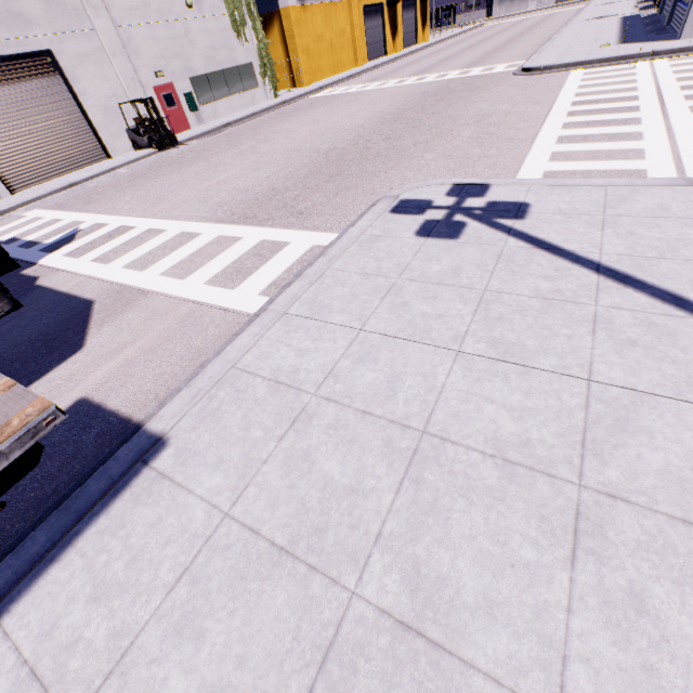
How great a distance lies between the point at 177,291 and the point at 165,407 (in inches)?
133

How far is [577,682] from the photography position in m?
1.93

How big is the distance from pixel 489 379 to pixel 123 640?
12.0 ft

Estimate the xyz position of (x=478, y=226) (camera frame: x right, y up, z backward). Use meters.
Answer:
(2.27, 2.07, -5.98)

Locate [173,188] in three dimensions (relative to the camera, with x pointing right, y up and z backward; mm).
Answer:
(-6238, 5691, -12516)

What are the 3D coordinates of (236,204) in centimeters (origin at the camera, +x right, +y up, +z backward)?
(-317, 411, -1001)

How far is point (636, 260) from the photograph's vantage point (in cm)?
457

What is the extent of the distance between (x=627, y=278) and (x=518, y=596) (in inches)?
158

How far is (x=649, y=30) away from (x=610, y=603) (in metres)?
32.9

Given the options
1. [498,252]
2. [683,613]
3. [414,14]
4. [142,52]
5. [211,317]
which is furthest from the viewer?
[414,14]

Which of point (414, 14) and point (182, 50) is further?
point (414, 14)

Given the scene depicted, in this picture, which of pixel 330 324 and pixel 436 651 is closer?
pixel 436 651

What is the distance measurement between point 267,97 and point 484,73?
15492 millimetres

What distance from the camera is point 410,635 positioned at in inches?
86.4

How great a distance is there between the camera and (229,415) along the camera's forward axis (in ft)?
12.5

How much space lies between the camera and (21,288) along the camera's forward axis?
26.6 feet

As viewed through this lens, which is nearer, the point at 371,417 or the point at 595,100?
the point at 371,417

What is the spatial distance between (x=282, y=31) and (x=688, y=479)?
3734 centimetres

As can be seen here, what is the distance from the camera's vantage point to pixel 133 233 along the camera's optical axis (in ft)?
31.6

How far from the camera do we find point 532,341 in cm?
383

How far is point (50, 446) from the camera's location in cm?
427

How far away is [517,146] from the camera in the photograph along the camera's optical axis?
9.57m

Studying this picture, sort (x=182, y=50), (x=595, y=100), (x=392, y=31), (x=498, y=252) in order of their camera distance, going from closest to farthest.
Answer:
(x=498, y=252)
(x=595, y=100)
(x=182, y=50)
(x=392, y=31)
